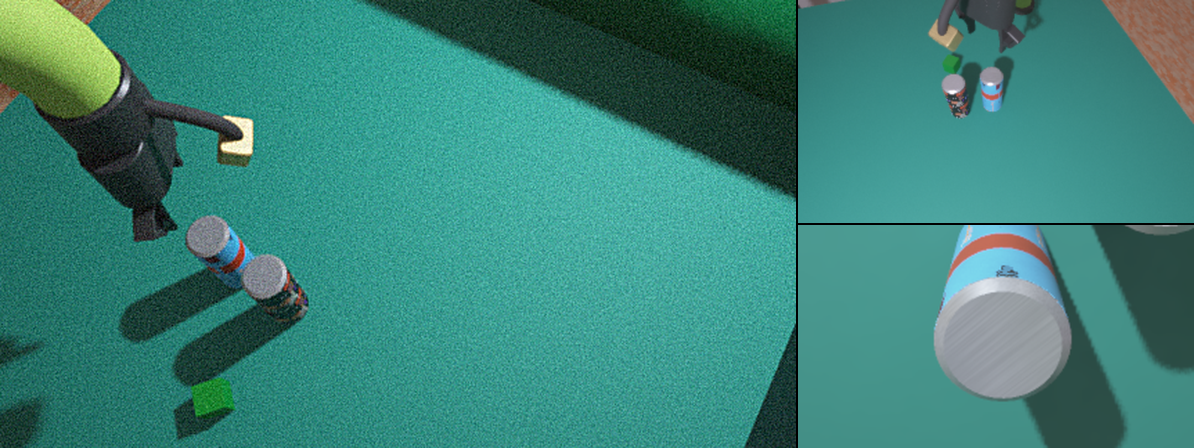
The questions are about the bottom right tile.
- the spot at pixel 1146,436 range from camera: 38.2 cm.
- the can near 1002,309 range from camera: 19.7 cm.
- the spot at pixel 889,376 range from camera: 36.3 cm.
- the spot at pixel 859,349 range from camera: 35.4 cm.
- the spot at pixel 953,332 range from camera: 20.1 cm.
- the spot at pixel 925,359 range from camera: 35.7 cm.
